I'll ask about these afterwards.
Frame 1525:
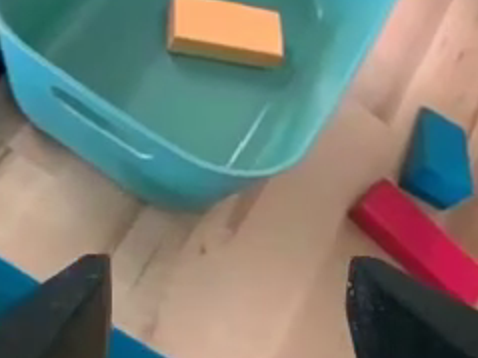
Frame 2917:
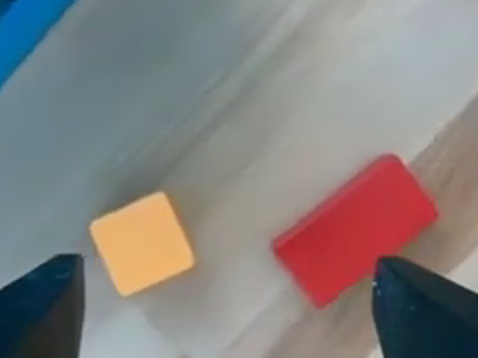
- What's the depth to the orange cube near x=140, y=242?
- About 231 millimeters
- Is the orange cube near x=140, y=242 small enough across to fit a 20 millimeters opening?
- No
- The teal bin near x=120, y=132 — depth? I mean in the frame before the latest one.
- About 251 millimeters
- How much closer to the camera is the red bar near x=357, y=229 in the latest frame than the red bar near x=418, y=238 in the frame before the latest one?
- 79 millimeters
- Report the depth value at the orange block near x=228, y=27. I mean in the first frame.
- About 344 millimeters
